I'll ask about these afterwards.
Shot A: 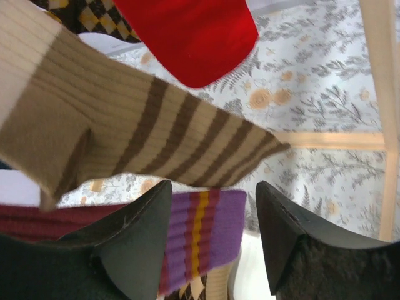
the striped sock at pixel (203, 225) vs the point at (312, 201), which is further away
The point at (312, 201), by depth.
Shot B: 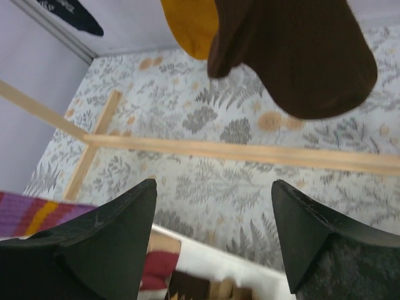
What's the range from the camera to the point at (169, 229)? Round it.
About 44 centimetres.
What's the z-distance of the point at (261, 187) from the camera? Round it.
Approximately 40 centimetres.
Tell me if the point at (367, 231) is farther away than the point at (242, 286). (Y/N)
N
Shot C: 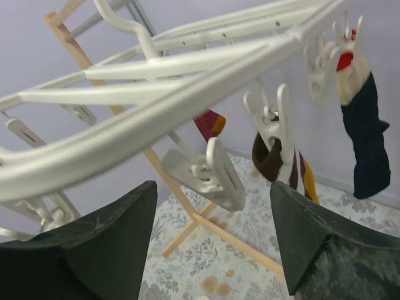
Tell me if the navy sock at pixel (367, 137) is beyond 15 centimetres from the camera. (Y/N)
Y
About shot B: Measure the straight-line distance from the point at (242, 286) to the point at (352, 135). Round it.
I get 25 centimetres.
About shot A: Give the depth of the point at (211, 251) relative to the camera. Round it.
The point at (211, 251) sits about 25 centimetres away.
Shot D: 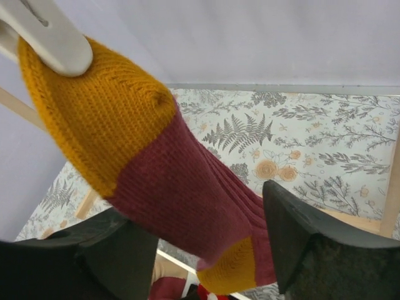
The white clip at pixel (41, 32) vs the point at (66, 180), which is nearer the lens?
Pretty sure it's the white clip at pixel (41, 32).
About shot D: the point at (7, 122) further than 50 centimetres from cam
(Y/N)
Y
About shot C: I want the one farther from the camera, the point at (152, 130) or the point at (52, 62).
The point at (52, 62) is the farther one.
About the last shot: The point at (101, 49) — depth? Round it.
Close to 9 centimetres.
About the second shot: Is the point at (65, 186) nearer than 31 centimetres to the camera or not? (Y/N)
N
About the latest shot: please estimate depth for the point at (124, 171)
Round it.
Its depth is about 8 centimetres.
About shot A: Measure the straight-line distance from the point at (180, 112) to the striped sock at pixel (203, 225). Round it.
About 10 centimetres.
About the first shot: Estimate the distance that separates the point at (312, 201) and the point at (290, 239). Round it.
Estimated: 31 centimetres.
